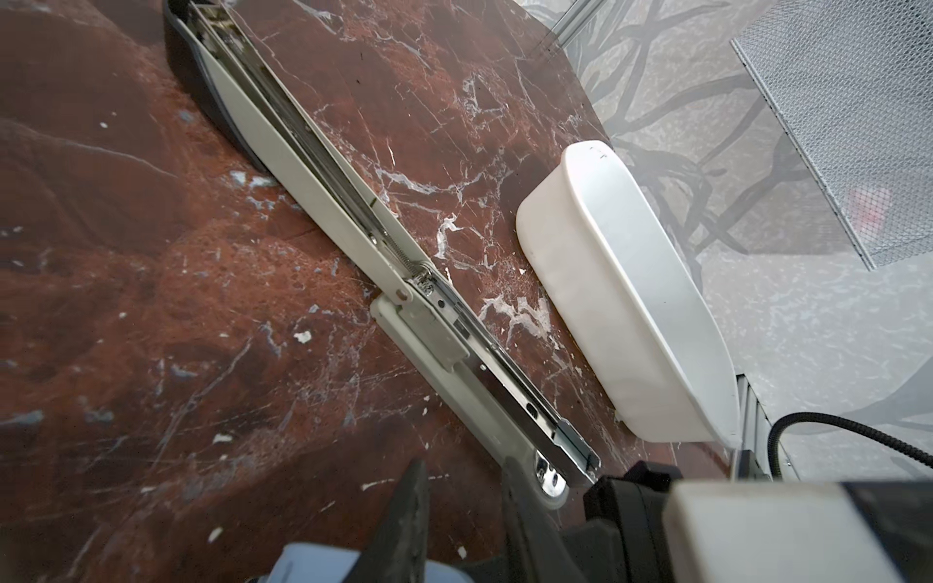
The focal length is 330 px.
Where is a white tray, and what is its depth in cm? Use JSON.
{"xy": [597, 248], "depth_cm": 22.0}
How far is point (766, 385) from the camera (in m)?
0.586
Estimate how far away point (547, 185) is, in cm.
24.4
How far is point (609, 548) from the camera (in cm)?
9.8
